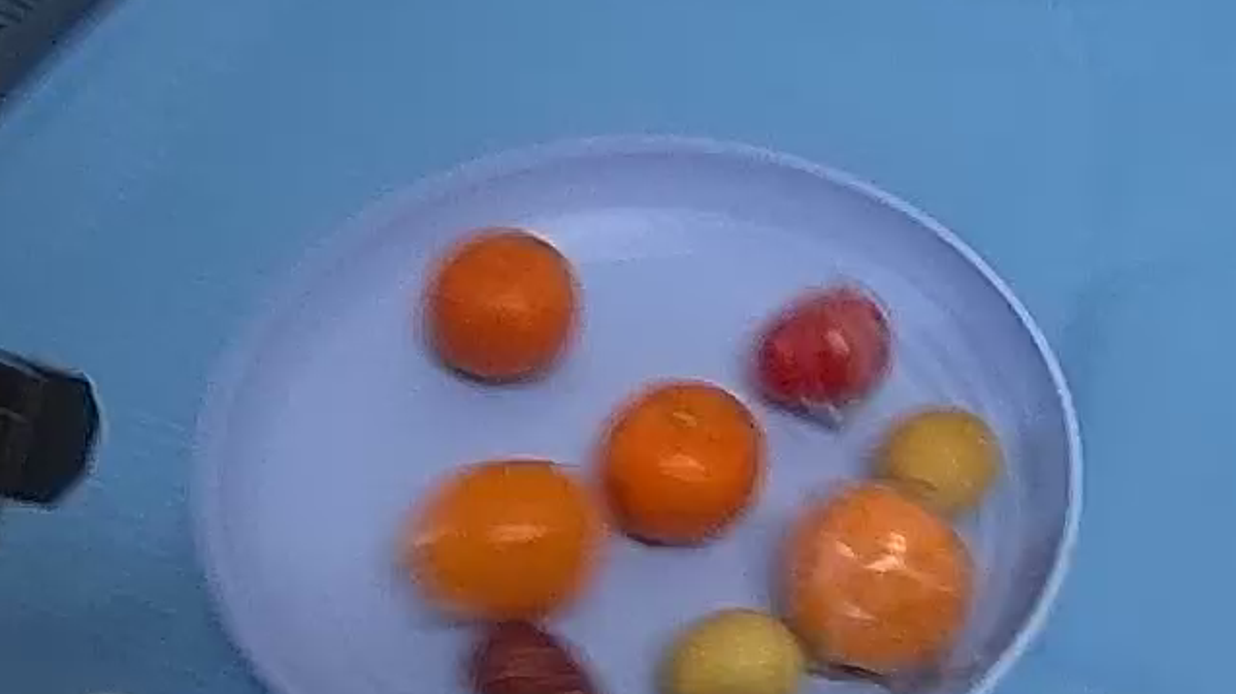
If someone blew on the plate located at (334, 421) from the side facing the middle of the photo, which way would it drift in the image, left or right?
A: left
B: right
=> A
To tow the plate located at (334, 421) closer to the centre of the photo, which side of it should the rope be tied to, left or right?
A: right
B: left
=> A
